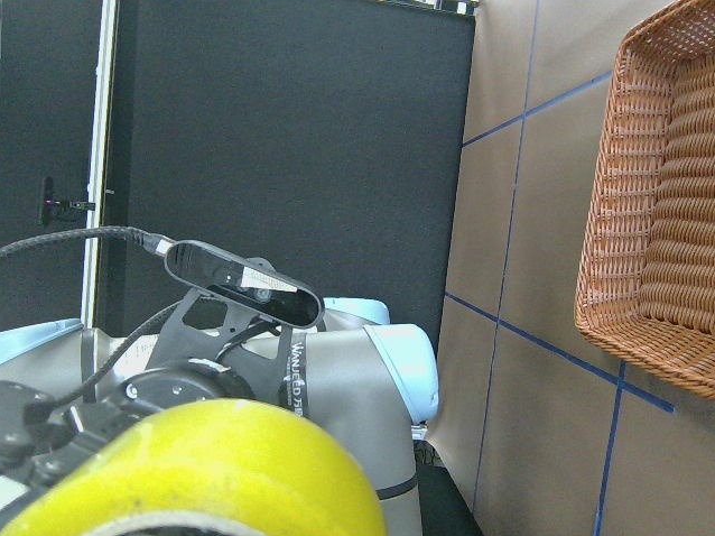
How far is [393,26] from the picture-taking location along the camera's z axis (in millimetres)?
1329

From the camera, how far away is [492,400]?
101.5 centimetres

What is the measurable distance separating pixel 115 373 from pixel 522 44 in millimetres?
982

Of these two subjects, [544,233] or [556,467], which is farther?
[544,233]

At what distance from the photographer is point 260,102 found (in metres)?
1.312

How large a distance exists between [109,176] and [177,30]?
39.6 centimetres

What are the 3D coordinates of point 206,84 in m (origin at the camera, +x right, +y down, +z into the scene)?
(-0.375, -0.457, 1.290)

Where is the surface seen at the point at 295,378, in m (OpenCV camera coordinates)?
(-0.043, 0.076, 0.356)

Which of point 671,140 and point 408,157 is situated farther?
point 408,157

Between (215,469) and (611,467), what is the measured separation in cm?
60.2

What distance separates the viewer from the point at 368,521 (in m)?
0.185

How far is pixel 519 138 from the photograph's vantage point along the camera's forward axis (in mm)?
1002

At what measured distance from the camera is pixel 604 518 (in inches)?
24.75

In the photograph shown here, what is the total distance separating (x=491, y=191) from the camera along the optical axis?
113.3cm

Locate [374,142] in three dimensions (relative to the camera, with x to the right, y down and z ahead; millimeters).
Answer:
(46, -328, 1360)

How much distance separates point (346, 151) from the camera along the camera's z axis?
1354 millimetres

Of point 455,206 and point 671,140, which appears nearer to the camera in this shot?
point 671,140

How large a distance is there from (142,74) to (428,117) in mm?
725

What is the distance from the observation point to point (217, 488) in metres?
0.165

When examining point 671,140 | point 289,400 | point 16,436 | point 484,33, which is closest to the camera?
point 16,436

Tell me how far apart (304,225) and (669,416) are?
98.5 centimetres

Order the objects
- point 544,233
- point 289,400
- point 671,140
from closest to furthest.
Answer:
1. point 289,400
2. point 671,140
3. point 544,233

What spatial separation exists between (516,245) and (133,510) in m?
0.901
